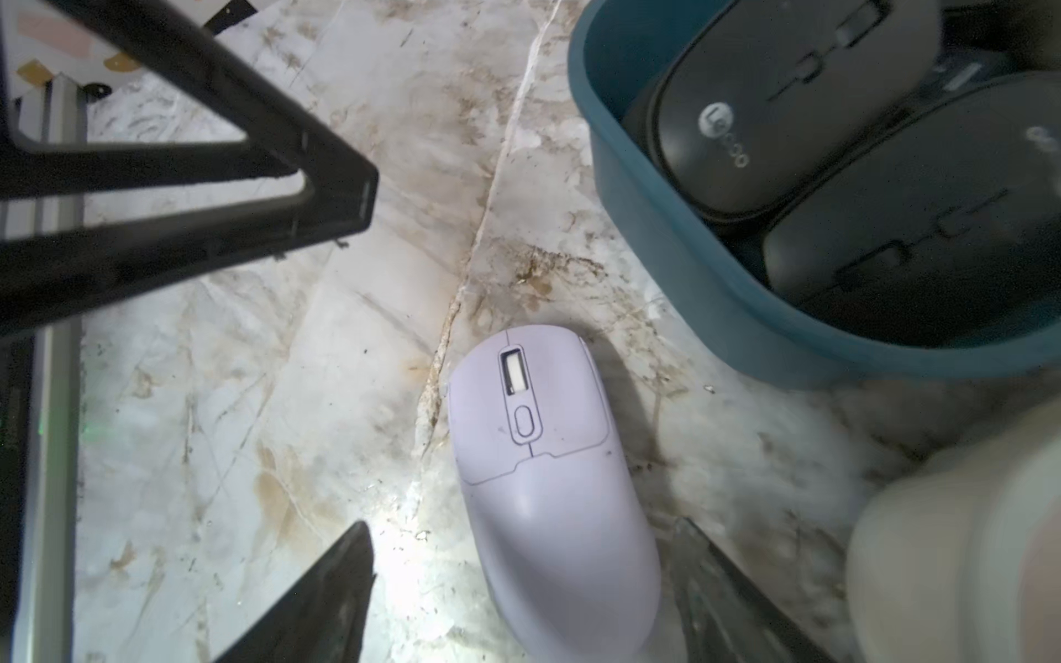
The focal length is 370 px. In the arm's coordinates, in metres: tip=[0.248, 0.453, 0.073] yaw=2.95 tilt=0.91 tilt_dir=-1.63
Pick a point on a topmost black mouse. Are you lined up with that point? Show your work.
Topmost black mouse: at (790, 74)
Spot straight below the gripper: (532, 538)
Gap right in the image: about 0.083 m
Gap up in the image: about 0.115 m
Image right, in the arm's axes = (cos(yaw), sin(yaw)) = (cos(2.95), sin(2.95)) = (-0.982, 0.190)
Image up, in the arm's axes = (-sin(yaw), cos(yaw)) = (-0.190, -0.982)
Move = gap right * image right + gap up * image up = 0.083 * (-0.982, 0.190) + 0.115 * (-0.190, -0.982) = (-0.103, -0.097) m
Target = tip + move = (0.248, 0.453) + (-0.103, -0.097) = (0.145, 0.356) m
Distance to move = sqrt((-0.103)^2 + (-0.097)^2) = 0.141 m
Lined up (within 0.02 m)? 0.141 >= 0.02, so no
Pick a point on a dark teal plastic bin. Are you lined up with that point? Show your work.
Dark teal plastic bin: at (631, 35)
Spot straight below the gripper: (532, 538)
Gap right in the image: about 0.046 m
Gap up in the image: about 0.173 m
Image right, in the arm's axes = (cos(yaw), sin(yaw)) = (cos(2.95), sin(2.95)) = (-0.982, 0.190)
Image up, in the arm's axes = (-sin(yaw), cos(yaw)) = (-0.190, -0.982)
Move = gap right * image right + gap up * image up = 0.046 * (-0.982, 0.190) + 0.173 * (-0.190, -0.982) = (-0.078, -0.161) m
Target = tip + move = (0.248, 0.453) + (-0.078, -0.161) = (0.170, 0.292) m
Distance to move = sqrt((-0.078)^2 + (-0.161)^2) = 0.179 m
Lined up (within 0.02 m)? 0.179 >= 0.02, so no
